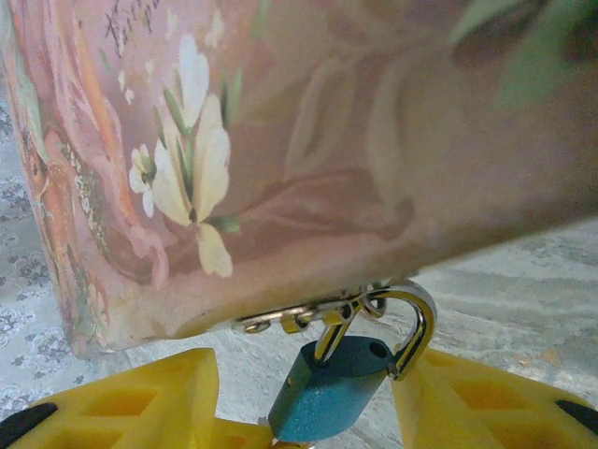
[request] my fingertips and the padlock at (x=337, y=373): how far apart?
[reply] I'd put it at 2cm.
